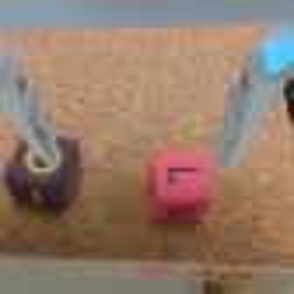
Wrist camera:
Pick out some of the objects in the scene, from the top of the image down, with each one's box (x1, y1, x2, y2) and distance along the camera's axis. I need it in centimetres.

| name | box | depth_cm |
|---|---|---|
| purple letter cube | [4, 136, 80, 214] | 21.2 |
| pink letter cube | [147, 150, 214, 220] | 22.5 |

